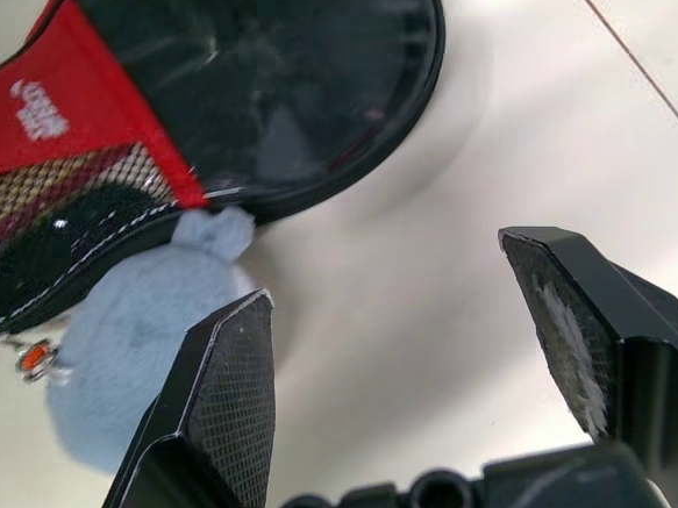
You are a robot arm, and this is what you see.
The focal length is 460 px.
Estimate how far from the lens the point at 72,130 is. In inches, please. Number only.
8
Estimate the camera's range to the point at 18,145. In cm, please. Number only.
21
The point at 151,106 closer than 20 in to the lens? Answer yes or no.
yes
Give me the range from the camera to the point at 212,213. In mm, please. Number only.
208
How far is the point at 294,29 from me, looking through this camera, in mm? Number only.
226
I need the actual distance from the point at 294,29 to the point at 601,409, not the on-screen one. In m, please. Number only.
0.22
